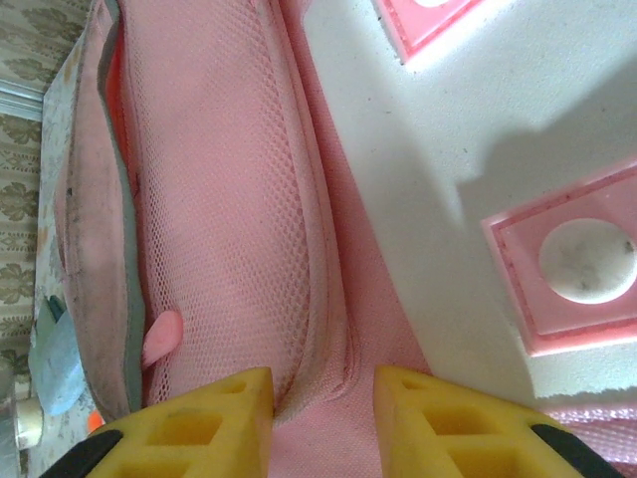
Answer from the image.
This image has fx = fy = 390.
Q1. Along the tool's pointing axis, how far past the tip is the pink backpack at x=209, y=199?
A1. 4.6 centimeters along the approach axis.

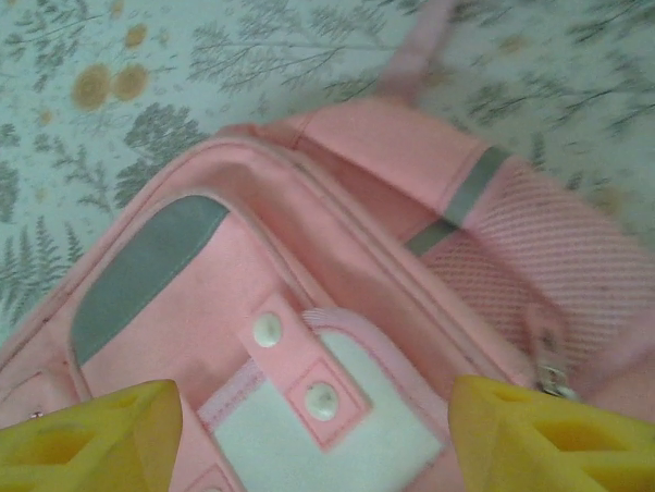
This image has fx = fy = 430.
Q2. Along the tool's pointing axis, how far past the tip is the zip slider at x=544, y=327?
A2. 6.3 centimeters along the approach axis.

